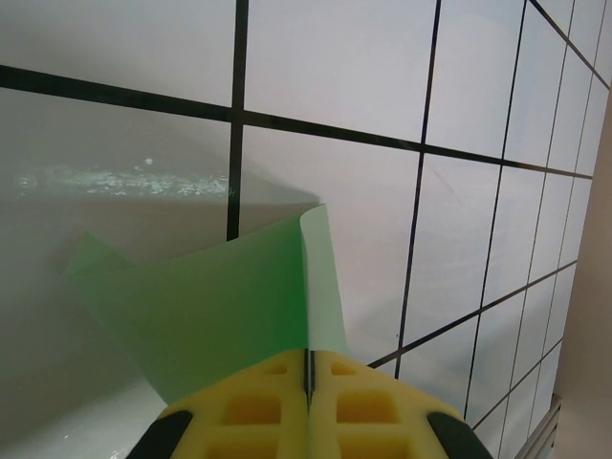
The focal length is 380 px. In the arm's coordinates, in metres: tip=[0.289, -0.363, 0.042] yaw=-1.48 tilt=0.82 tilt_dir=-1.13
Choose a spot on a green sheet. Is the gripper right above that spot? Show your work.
Green sheet: at (196, 317)
Going straight down, the gripper lands at: (236, 329)
Offset right in the picture ≈ -0.012 m
Offset up in the picture ≈ 0.008 m
Picture right, in the arm's axes = (cos(yaw), sin(yaw)) = (cos(-1.48), sin(-1.48)) = (0.091, -0.996)
Picture up, in the arm's axes = (-sin(yaw), cos(yaw)) = (0.996, 0.091)
Move = offset right × picture right + offset up × picture up = -0.012 × (0.091, -0.996) + 0.008 × (0.996, 0.091) = (0.007, 0.013) m
Goal = tip + move = (0.289, -0.363) + (0.007, 0.013) = (0.296, -0.350) m
Length of the move = √(0.007² + 0.013²) = 0.015 m
Lined up (within 0.02 m)? 0.015 < 0.02, so yes
